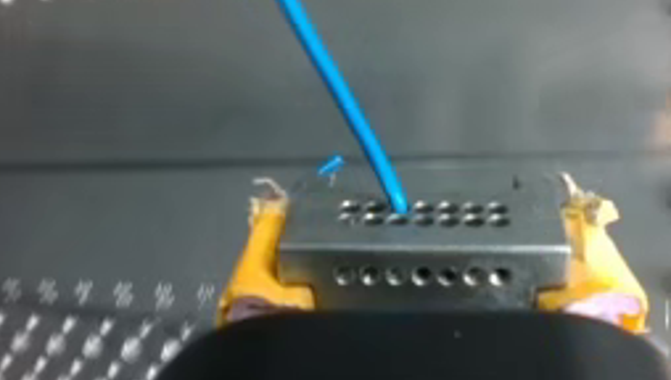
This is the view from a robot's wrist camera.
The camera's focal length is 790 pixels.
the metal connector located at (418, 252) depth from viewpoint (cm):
11.5
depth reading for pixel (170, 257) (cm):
35.3
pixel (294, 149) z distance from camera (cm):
31.6
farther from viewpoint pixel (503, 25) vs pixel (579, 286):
pixel (503, 25)
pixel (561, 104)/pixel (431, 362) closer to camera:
pixel (431, 362)
